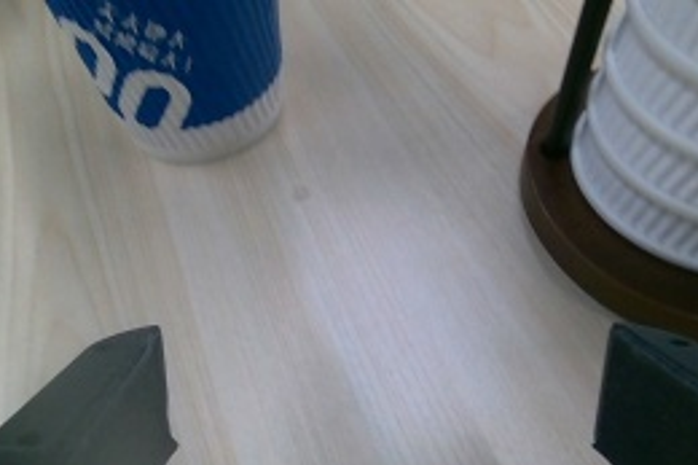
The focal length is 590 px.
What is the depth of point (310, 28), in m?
0.232
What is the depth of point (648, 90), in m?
0.126
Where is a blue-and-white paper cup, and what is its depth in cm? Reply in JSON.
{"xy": [181, 57], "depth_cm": 15.7}
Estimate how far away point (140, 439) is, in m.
0.086
